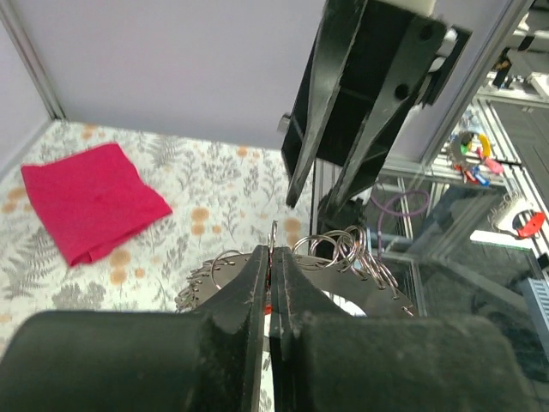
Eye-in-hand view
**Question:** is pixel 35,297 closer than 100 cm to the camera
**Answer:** Yes.

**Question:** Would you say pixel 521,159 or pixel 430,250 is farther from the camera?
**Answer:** Pixel 521,159.

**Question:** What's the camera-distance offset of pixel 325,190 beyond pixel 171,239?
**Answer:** Roughly 11.1 cm.

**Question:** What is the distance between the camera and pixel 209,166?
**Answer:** Roughly 82.9 cm.

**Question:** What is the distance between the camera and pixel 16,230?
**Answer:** Roughly 66.7 cm.

